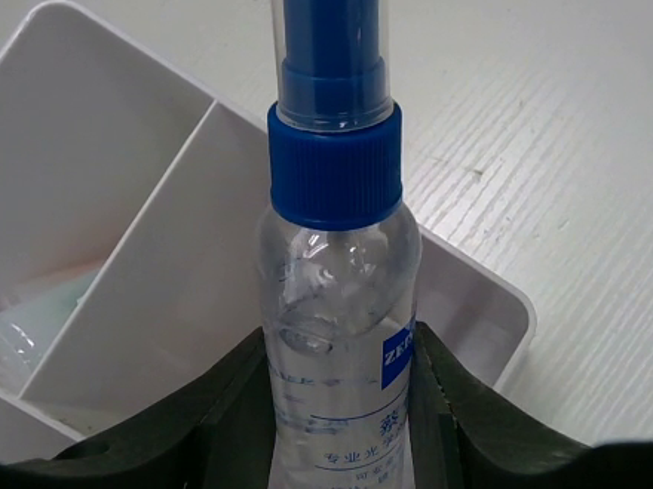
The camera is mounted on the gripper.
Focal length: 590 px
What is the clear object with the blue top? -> It is a clear plastic spray bottle with liquid inside.
I want to know how far the white box seen at (79, 185) is from the camera. (in centimetres) -> 18.6
farther from camera: point (471, 80) than point (346, 406)? Answer yes or no. -> Yes
Could you estimate how far point (407, 172) is from the camera in centimetres? -> 26.0
is the blue cap seen at (336, 169) closer than 5cm to the camera
Answer yes or no. -> No
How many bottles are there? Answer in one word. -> One
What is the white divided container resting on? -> It is resting on a white surface with a wood-grain texture.
